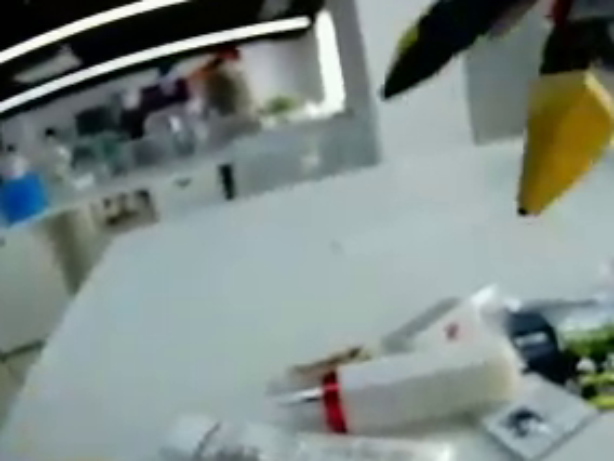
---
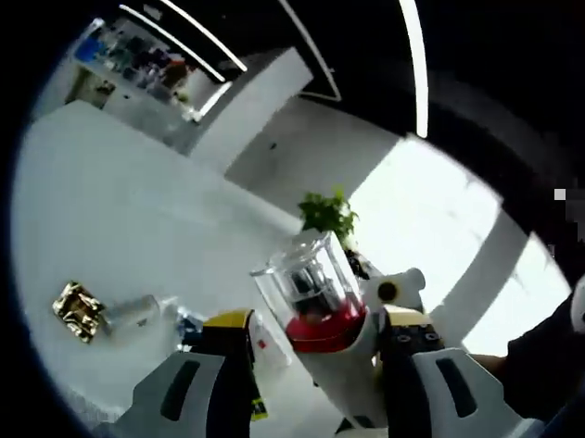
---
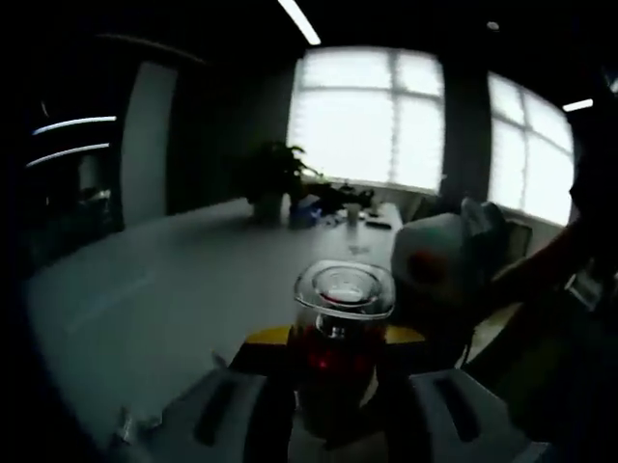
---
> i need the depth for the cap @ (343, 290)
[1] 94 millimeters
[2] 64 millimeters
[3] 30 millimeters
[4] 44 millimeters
1
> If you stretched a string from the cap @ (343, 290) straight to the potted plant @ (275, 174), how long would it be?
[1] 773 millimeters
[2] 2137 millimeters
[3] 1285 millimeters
1
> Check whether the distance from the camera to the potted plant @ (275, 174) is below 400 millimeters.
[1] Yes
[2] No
2
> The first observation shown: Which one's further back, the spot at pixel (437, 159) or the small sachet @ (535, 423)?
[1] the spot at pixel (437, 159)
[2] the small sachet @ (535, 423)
1
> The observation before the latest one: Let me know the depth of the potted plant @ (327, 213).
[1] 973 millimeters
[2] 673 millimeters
1
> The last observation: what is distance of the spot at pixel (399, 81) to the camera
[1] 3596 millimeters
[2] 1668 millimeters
2
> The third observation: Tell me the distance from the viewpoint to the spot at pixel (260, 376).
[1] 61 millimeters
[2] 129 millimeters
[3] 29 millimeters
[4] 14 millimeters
1
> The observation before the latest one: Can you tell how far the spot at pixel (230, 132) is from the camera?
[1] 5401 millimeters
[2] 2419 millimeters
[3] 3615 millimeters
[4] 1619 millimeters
2
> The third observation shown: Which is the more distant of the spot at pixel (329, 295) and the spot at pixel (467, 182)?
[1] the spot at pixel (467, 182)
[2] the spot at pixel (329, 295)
1
